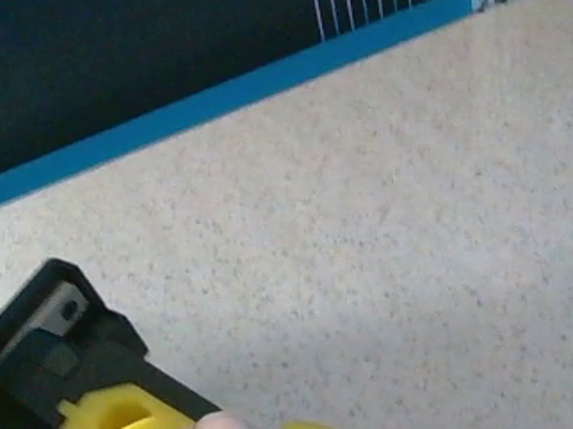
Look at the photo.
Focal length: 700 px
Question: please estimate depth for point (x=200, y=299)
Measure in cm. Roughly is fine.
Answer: 49 cm

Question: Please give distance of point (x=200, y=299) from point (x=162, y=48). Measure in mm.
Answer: 327 mm

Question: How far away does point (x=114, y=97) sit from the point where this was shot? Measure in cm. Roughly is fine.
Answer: 71 cm

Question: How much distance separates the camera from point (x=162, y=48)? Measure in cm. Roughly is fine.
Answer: 71 cm

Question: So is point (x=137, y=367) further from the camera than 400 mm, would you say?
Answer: no

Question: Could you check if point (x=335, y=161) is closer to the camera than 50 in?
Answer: yes

